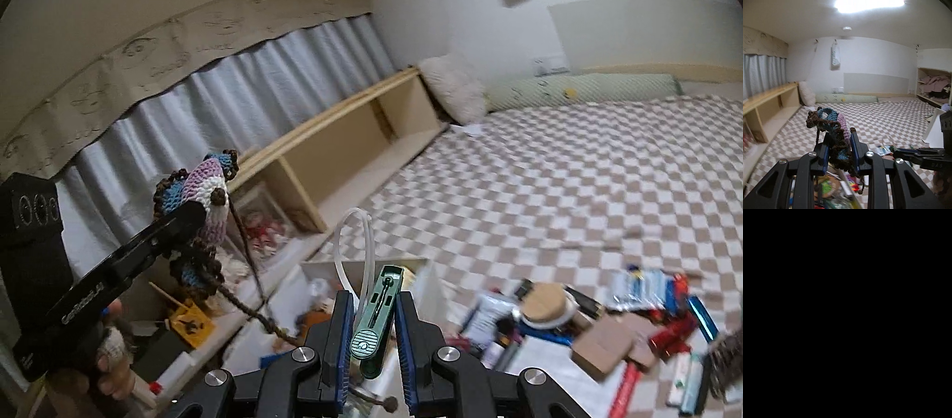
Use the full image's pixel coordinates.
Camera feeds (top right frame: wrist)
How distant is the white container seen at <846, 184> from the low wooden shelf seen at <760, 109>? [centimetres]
91.5 centimetres
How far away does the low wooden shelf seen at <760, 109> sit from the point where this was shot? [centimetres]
64.6 centimetres
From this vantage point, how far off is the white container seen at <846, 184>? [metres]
0.246 metres
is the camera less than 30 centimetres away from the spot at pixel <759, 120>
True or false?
False
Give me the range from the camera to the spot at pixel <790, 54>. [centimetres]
116.0 centimetres
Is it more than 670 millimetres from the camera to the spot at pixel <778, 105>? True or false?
True
